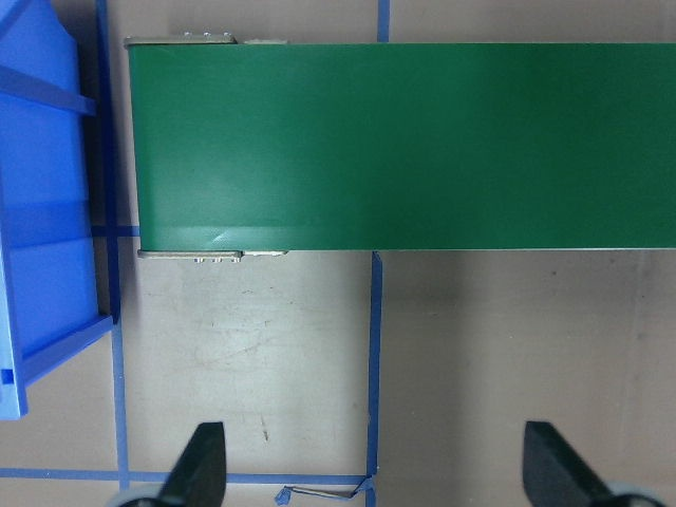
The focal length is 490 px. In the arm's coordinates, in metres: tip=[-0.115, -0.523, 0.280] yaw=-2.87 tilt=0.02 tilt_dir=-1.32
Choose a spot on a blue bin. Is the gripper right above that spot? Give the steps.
Blue bin: pixel (50, 319)
Going straight down, the gripper lands at: (356, 289)
Offset right in the picture ≈ -0.233 m
Offset up in the picture ≈ -0.006 m
Picture right, in the arm's axes = (cos(yaw), sin(yaw)) = (cos(-2.87), sin(-2.87)) = (-0.963, -0.268)
Picture up, in the arm's axes = (-sin(yaw), cos(yaw)) = (0.268, -0.963)
Move = offset right × picture right + offset up × picture up = -0.233 × (-0.963, -0.268) + (-0.006) × (0.268, -0.963) = (0.223, 0.068) m
Goal = tip + move = (-0.115, -0.523) + (0.223, 0.068) = (0.108, -0.455) m
Length of the move = √(0.223² + 0.068²) = 0.233 m
Lined up (within 0.02 m)? 0.233 ≥ 0.02, so no
